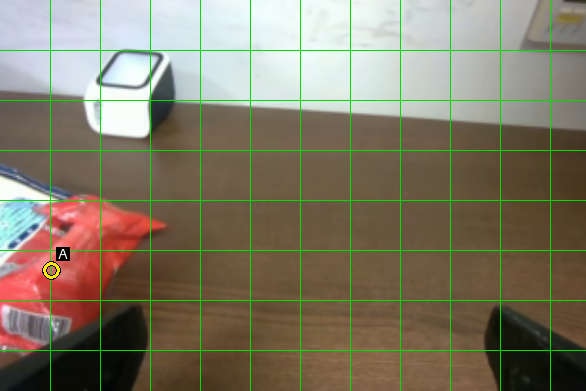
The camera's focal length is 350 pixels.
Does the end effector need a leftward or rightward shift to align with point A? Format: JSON {"result": "left"}
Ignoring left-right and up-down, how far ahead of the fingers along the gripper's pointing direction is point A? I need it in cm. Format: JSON {"result_cm": 12}
